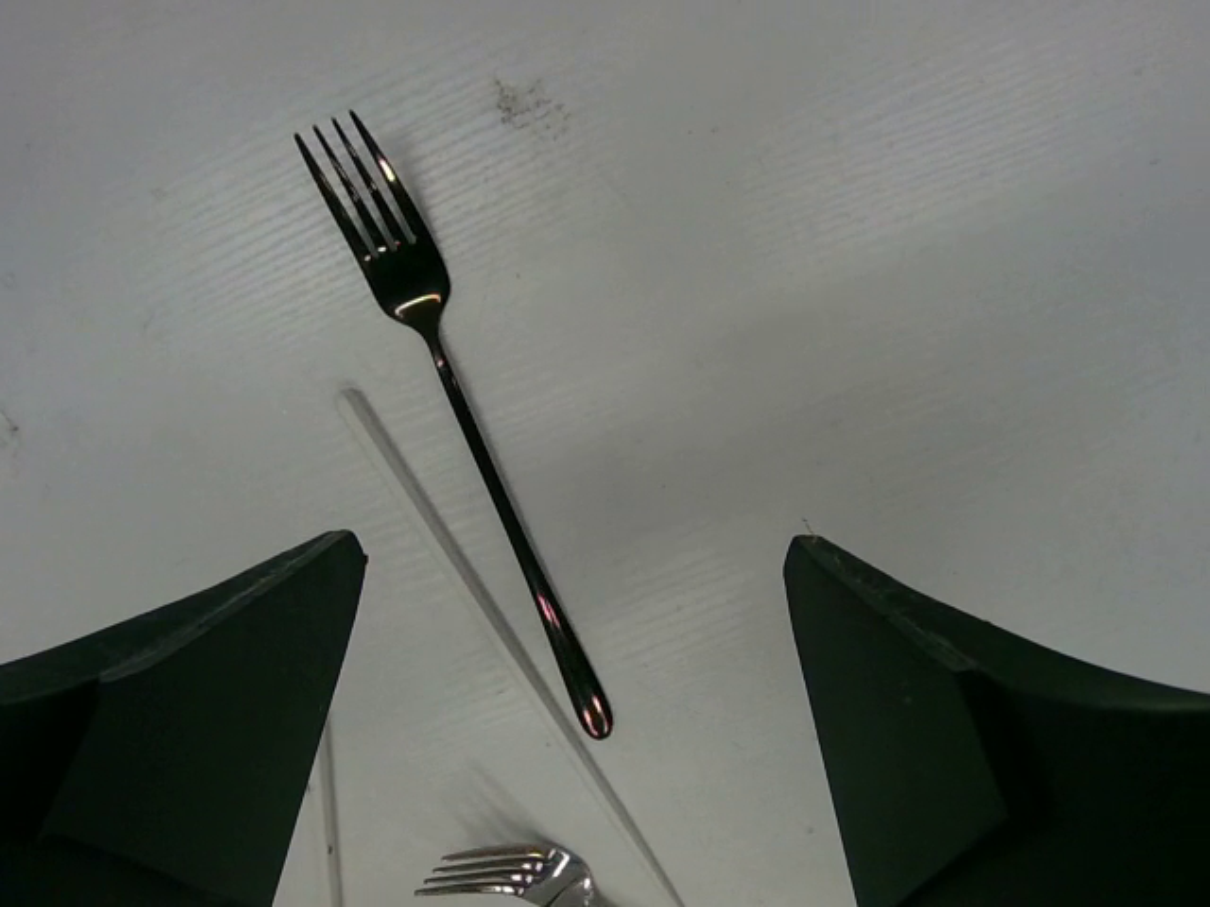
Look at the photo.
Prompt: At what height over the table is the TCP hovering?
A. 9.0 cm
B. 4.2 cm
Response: A. 9.0 cm

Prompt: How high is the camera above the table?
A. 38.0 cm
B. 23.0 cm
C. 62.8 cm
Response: B. 23.0 cm

